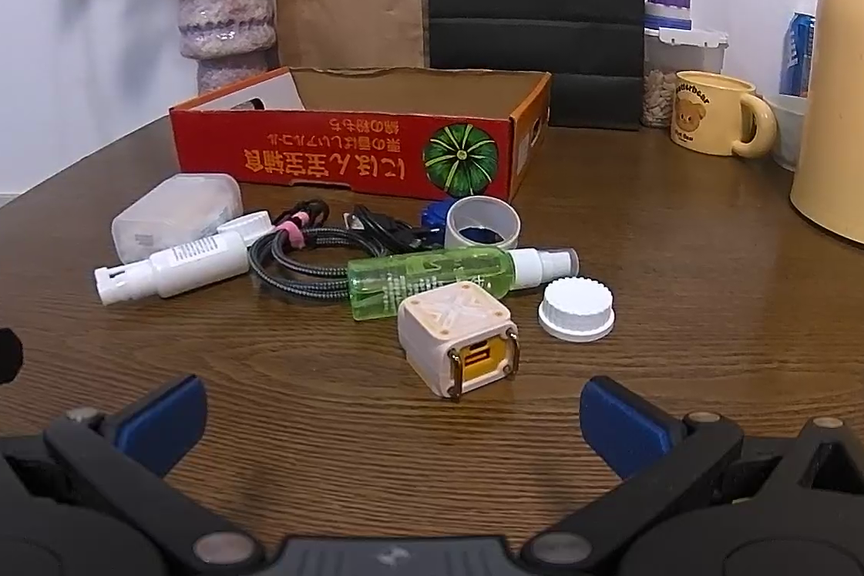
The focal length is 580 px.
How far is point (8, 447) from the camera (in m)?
0.072
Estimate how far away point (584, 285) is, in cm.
29.9
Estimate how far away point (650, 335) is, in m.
0.281
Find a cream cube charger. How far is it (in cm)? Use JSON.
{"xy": [456, 340], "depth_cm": 23.7}
